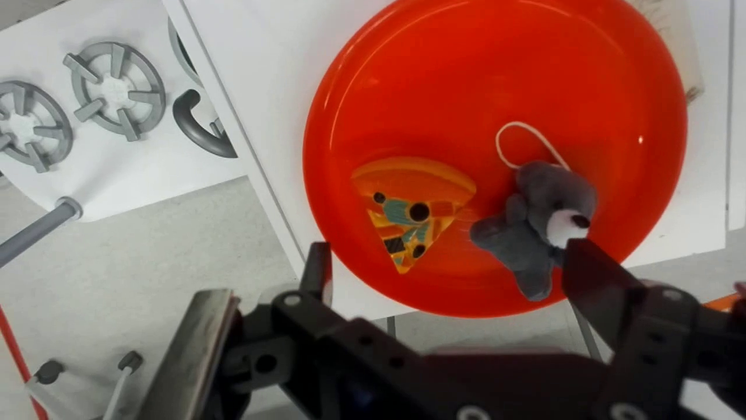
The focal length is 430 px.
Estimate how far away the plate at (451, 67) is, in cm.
20.6
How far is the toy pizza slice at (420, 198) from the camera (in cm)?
23.4
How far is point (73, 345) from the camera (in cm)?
156.9
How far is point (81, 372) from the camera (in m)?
1.633
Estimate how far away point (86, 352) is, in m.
1.579
